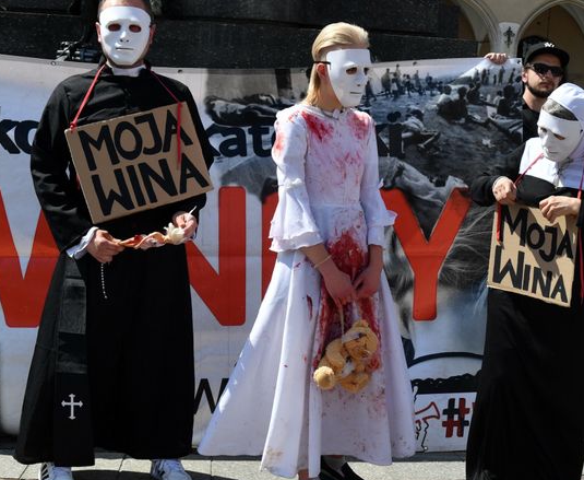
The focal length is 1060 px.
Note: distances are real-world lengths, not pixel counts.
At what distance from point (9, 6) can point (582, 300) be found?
3.79 metres

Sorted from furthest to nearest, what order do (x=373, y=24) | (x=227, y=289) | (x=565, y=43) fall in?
(x=565, y=43) → (x=373, y=24) → (x=227, y=289)

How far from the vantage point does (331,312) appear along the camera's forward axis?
166 inches

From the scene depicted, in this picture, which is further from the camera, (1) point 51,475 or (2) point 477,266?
(2) point 477,266

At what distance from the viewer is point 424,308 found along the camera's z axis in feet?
18.0

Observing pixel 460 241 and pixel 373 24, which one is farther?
pixel 373 24

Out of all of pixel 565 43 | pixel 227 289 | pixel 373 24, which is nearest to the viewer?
pixel 227 289

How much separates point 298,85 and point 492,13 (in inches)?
1368

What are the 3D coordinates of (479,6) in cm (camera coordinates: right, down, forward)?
(681, -847, 3841)

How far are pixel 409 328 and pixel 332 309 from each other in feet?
4.41

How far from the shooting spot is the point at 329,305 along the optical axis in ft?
13.8

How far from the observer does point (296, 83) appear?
17.7 feet

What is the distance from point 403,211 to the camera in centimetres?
547

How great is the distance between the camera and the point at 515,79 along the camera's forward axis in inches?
216

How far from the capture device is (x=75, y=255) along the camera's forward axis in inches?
169

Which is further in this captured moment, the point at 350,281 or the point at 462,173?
the point at 462,173

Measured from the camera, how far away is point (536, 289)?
14.5 feet

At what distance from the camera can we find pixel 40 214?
528cm

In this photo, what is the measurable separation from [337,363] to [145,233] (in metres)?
1.00

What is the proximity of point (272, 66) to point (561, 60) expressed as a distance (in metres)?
1.58

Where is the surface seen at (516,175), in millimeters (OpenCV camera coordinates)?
(995, -285, 4676)

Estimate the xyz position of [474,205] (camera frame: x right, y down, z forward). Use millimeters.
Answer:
(954, -183, 5531)

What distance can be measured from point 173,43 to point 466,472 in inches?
109
